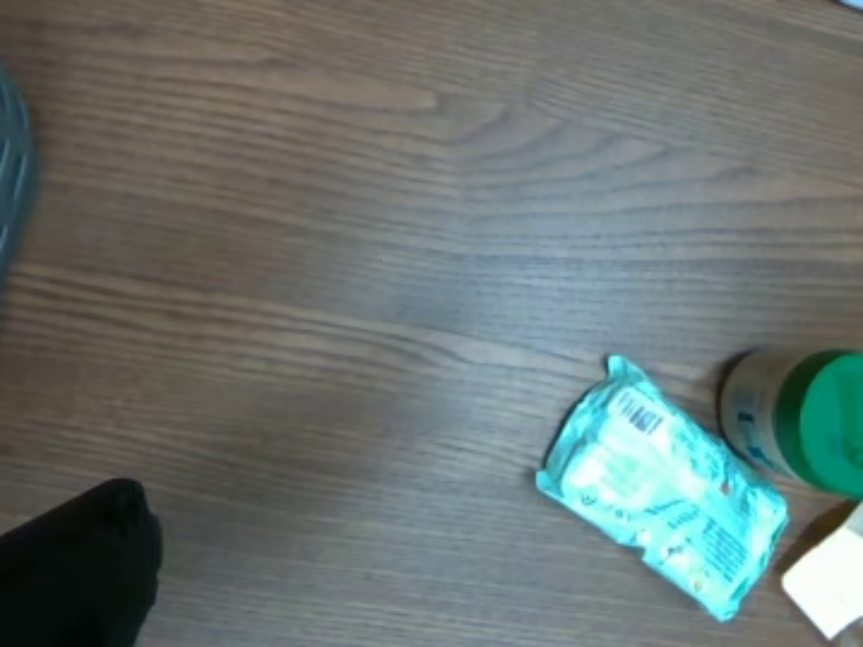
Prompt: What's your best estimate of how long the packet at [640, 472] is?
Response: 12.1 cm.

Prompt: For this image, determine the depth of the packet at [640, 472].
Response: 39.0 cm.

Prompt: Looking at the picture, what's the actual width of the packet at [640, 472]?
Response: 6.9 cm.

